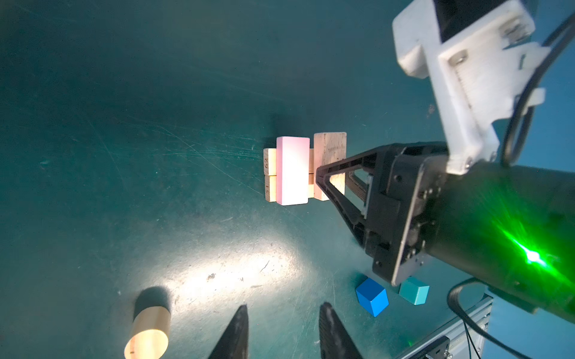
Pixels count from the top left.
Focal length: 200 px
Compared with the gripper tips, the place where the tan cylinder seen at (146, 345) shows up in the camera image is lower.
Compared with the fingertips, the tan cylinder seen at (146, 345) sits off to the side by 11.0 cm to the left.
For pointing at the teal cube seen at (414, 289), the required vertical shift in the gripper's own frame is down.
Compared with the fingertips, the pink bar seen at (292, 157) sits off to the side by 1.0 cm to the right.
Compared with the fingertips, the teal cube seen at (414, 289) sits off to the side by 21.7 cm to the right.
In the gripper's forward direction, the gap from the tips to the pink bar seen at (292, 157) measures 12.2 cm.
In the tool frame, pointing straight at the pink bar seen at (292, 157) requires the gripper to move up.
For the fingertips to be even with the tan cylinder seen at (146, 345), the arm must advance 3.4 cm.
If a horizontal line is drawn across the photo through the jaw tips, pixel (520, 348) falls below it.
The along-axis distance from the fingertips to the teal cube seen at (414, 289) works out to 16.5 cm.
